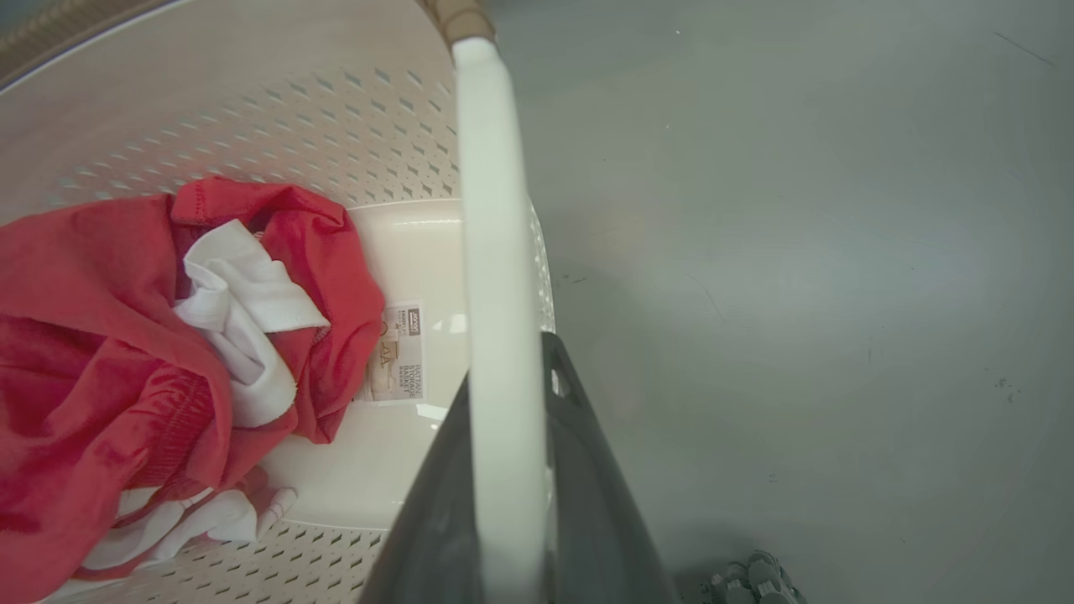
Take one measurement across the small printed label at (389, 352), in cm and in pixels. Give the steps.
Real span ≈ 5.5 cm
Opposite edges: (389, 306), (389, 403)
Apparent span = 403 − 306 = 97 px
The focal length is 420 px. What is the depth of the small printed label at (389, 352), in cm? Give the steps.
Depth = focal length × real span / apparent span = 420 × 5.5 / 97 = 23.8 cm
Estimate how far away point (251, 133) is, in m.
0.178
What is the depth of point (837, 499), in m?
0.295
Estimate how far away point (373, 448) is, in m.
0.235
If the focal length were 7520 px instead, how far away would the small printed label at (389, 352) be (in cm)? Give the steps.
Depth = focal length × real span / apparent span = 7520 × 5.5 / 97 = 426.4 cm
